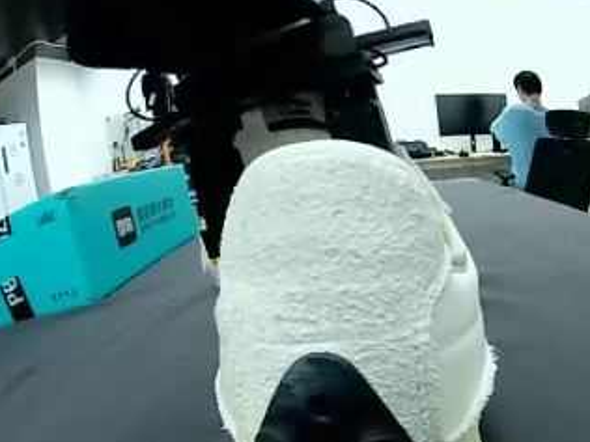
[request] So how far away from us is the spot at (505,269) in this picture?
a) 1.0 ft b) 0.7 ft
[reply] a
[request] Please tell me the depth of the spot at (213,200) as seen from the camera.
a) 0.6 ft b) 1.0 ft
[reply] a
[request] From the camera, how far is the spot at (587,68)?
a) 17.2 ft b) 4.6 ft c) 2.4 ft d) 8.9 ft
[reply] d
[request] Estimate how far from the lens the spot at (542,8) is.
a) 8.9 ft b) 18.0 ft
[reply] a
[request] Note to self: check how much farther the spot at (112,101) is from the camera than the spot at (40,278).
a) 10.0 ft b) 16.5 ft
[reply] a
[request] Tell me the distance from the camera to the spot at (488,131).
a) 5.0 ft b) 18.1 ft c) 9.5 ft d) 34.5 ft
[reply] c
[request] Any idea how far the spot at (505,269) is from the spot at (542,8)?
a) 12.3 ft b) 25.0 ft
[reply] a
